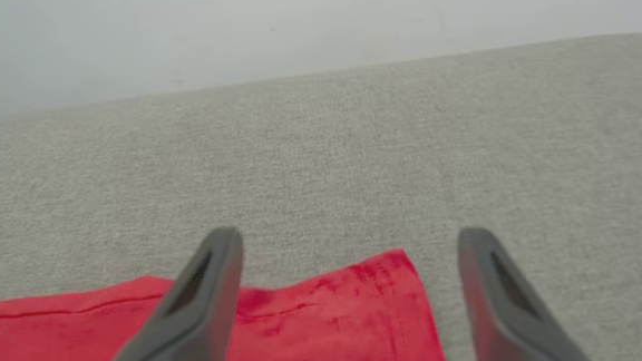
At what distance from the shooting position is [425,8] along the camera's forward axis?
528 mm

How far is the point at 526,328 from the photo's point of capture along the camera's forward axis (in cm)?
7.9

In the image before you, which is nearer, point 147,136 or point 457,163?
point 457,163

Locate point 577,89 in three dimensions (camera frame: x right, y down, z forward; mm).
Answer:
(152, -54, 320)

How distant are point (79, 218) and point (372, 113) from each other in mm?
169

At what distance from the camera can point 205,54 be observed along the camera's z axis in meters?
0.547

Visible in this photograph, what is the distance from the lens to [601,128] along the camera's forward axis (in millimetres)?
282

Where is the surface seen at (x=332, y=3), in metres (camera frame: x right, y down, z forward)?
(0.011, -0.166, 0.524)

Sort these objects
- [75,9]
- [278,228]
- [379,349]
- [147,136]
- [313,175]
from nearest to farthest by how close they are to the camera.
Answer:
[379,349]
[278,228]
[313,175]
[147,136]
[75,9]

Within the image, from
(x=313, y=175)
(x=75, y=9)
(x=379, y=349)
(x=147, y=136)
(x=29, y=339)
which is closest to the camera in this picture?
(x=379, y=349)

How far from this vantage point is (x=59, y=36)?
533mm

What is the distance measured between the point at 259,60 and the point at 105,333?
39.4 cm

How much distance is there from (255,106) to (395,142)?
0.111 meters

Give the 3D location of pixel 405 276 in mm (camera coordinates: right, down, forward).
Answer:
(31, 36, 200)

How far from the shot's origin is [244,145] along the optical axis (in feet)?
1.023

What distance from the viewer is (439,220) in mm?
237

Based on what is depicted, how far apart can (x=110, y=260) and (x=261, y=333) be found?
8.9 cm

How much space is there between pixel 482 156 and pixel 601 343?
115 millimetres

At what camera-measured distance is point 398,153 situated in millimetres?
282

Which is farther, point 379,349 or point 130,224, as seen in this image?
point 130,224

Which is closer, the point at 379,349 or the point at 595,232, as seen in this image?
the point at 379,349

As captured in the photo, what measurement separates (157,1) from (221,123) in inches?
9.29

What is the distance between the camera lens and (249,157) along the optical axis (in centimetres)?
30.0
